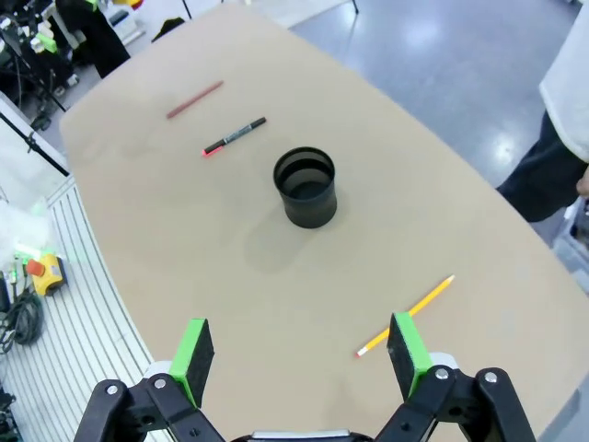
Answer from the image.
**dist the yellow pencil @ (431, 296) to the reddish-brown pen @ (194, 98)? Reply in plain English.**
It's about 58.5 cm.

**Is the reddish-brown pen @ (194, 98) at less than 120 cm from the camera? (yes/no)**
yes

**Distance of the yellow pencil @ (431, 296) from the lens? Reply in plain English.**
Roughly 44.0 cm.

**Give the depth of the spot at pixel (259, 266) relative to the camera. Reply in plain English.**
50.0 cm, roughly.

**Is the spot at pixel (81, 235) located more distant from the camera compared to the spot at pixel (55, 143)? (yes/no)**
no

